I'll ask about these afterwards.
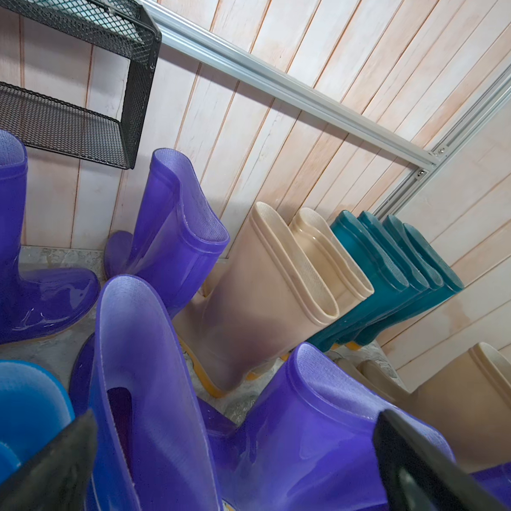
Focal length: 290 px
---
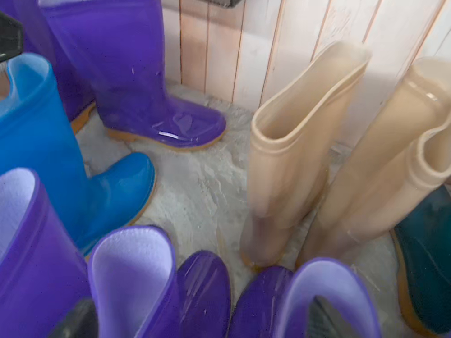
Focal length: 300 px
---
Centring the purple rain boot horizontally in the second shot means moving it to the right.
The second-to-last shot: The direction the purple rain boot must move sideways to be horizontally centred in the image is right.
